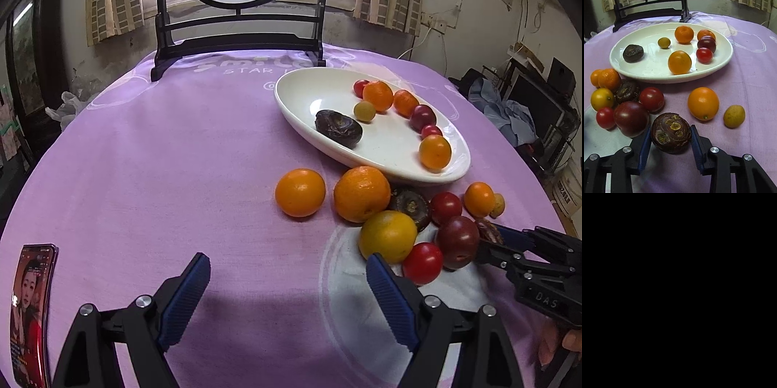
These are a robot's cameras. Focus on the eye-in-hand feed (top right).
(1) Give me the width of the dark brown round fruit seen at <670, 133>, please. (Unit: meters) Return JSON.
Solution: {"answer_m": 0.039}
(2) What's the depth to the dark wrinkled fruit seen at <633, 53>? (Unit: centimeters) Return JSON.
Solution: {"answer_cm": 20.1}
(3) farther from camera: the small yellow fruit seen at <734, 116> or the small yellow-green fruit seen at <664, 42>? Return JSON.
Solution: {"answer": "small yellow-green fruit"}
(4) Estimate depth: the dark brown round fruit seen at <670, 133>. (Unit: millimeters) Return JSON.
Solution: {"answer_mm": 103}
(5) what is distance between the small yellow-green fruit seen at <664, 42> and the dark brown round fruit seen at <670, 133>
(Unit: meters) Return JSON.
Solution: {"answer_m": 0.202}
